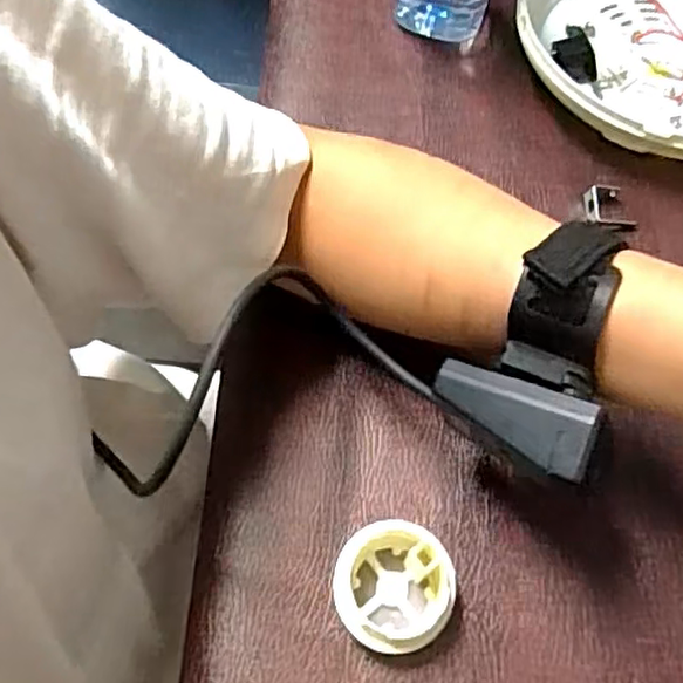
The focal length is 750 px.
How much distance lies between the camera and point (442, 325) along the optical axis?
0.327m

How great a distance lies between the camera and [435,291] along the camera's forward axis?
31.5cm

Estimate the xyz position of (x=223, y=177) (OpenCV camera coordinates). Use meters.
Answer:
(-0.044, -0.062, 0.277)

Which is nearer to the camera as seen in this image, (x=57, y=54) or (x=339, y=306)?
(x=57, y=54)

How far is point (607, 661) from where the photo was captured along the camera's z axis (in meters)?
0.322

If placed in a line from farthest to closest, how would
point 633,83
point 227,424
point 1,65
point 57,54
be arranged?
1. point 633,83
2. point 227,424
3. point 57,54
4. point 1,65

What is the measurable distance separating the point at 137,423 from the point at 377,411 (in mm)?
131

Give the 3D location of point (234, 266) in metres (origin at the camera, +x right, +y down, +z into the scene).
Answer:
(-0.043, -0.031, 0.307)

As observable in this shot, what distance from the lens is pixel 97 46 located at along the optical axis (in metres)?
0.227

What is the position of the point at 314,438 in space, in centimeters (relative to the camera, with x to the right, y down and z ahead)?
(-1.2, 4.3, 36.1)

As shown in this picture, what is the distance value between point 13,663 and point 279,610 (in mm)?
119

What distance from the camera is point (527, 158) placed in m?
0.446

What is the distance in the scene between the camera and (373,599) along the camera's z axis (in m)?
0.327

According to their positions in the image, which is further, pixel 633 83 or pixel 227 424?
pixel 633 83

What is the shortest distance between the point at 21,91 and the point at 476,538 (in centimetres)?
25.4

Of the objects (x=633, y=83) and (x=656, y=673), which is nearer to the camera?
(x=656, y=673)

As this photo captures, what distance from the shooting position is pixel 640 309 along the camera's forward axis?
272mm

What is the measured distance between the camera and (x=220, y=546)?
1.113 ft

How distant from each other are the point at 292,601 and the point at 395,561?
0.045m

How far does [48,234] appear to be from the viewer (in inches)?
9.47

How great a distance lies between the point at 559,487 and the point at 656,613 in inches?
2.43

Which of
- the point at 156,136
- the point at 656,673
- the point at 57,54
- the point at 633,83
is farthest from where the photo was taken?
the point at 633,83

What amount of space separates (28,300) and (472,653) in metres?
0.220
